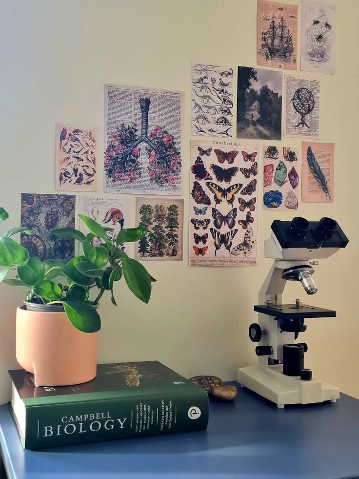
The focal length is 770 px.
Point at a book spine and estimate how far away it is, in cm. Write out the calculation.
Location: (115, 418)
Edges: (26, 428), (207, 408)
Apparent size = √((207 − 26)² + (428 − 408)²) = 182 px
Real size ≈ 27.5 cm
Distance = focal length × real size / apparent size = 770 × 27.5 / 182 = 116.3 cm
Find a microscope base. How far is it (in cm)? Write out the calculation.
Location: (284, 385)
Edges: (238, 375), (338, 398)
Apparent size = √((338 − 238)² + (398 − 375)²) = 103 px
Real size ≈ 17.8 cm
Distance = focal length × real size / apparent size = 770 × 17.8 / 103 = 133.1 cm
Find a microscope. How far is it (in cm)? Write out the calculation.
Location: (290, 319)
Edges: (278, 406), (303, 218)
Apparent size = √((303 − 278)² + (406 − 218)²) = 190 px
Real size ≈ 33.5 cm
Distance = focal length × real size / apparent size = 770 × 33.5 / 190 = 135.8 cm
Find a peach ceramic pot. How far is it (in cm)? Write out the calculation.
Location: (54, 348)
Edges: (16, 320), (93, 377)
Apparent size = √((93 − 16)² + (377 − 320)²) = 96 px
Real size ≈ 15.2 cm
Distance = focal length × real size / apparent size = 770 × 15.2 / 96 = 121.9 cm
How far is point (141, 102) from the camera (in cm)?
143.8
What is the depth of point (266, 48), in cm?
152.6
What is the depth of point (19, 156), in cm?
136.1
